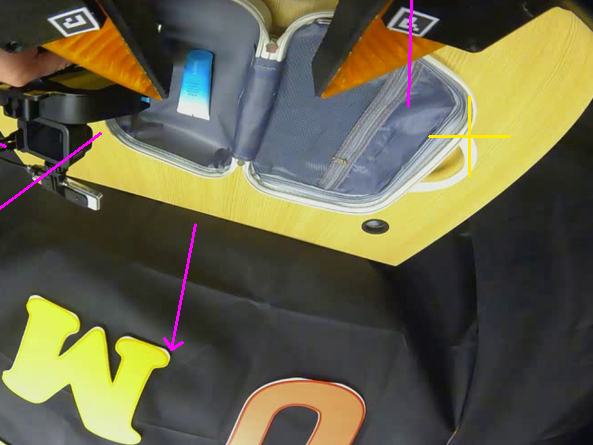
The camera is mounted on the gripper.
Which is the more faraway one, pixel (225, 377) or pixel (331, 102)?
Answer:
Pixel (225, 377)
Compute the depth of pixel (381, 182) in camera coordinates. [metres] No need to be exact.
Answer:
0.37 meters
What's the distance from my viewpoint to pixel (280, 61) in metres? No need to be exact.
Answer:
0.21 meters
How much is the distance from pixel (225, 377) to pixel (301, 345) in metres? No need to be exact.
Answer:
0.17 meters
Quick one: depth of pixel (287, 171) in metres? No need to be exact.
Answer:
0.39 meters
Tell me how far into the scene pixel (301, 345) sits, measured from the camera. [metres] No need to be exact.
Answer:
0.55 meters
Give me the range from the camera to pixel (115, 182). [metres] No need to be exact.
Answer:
0.58 meters
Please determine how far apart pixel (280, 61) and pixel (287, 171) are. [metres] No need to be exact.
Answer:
0.19 meters
